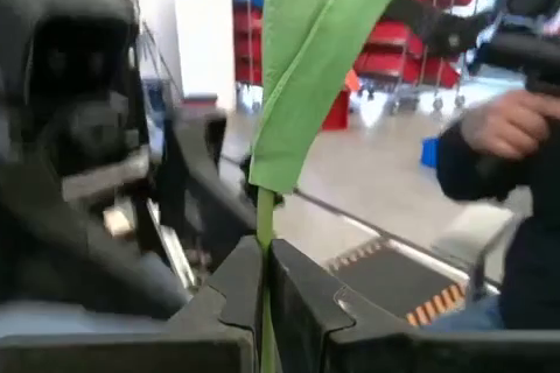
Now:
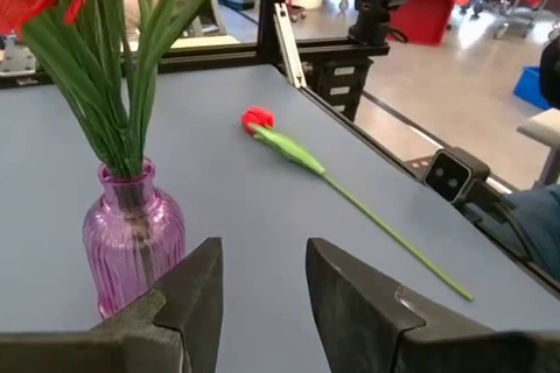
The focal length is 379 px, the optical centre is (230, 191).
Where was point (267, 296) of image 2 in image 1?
out of view
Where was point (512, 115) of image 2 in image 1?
[426, 184]
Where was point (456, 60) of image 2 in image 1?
[364, 139]
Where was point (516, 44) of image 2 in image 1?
[409, 118]
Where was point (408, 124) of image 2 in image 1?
[339, 213]
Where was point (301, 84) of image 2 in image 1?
[190, 279]
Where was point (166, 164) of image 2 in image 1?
out of view
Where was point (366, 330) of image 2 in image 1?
on the gripper
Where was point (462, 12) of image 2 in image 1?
[359, 95]
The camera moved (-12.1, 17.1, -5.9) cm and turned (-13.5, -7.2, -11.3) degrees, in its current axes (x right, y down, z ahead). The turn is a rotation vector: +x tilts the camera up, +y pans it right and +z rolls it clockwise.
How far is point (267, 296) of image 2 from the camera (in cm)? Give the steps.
Same point in image 1: out of view, so can't triangulate
Estimated depth: about 30.1 cm
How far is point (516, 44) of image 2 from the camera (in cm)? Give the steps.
Same point in image 1: (409, 118)
Lens distortion: small
Corrected for the turn = (409, 118) rotated by (13.5, 7.2, 11.3) degrees = (509, 59)
Shift in y = 59 - 44 = 15 px
Pixels from centre = 59 - 191 = -132 px
Depth = (focal length * move down - pixels from centre * move ahead) / shift = (379 * 17.1 - (-132) * (-5.9)) / 15 = (6480.9 - 778.8) / 15 = 5702.1 / 15 = 380.1 cm
